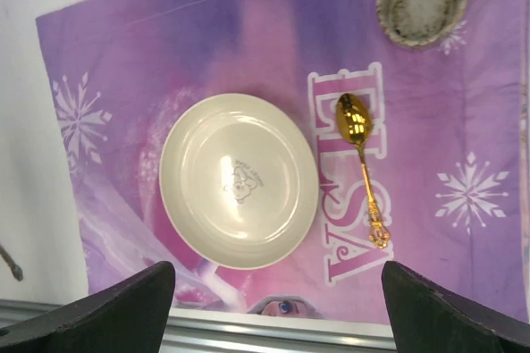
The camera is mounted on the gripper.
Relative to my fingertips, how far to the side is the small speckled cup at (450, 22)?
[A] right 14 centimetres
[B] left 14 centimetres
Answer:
A
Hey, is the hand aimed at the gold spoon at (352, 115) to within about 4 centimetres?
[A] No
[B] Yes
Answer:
A
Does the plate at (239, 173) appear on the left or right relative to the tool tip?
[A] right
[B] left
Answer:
B
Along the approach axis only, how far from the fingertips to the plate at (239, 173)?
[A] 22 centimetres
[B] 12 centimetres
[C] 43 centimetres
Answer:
A
